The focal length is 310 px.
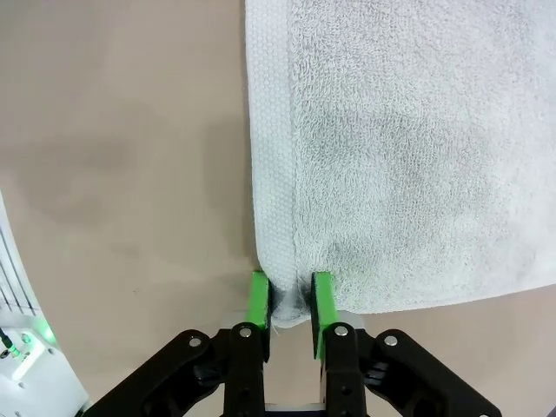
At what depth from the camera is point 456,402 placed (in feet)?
0.216

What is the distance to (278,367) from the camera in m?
0.179

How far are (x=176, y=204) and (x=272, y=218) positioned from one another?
4.4 cm

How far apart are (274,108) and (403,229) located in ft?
0.270

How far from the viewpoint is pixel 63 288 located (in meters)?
0.158

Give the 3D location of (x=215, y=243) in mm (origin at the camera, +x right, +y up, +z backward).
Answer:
(-30, -13, -146)

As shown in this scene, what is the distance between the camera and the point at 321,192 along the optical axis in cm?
13.6

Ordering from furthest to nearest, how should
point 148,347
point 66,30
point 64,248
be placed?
point 148,347
point 64,248
point 66,30

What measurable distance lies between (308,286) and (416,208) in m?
0.063

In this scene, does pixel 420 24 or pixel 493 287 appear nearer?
pixel 420 24

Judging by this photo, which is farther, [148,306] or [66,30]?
[148,306]

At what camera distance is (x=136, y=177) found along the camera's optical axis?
0.133 meters

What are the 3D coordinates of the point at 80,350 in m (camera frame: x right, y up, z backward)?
(-0.143, -0.097, -0.179)

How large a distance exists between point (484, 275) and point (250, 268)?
13.6 centimetres

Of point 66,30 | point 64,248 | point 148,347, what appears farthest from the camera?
point 148,347

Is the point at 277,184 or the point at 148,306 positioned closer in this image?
the point at 277,184

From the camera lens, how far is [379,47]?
11.3 centimetres

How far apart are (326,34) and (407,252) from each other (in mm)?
108

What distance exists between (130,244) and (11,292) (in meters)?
0.380

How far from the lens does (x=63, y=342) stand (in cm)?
17.7

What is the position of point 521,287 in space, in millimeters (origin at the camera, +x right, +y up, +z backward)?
(162, -48, -162)

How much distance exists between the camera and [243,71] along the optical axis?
117 millimetres

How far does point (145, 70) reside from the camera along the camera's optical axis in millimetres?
115
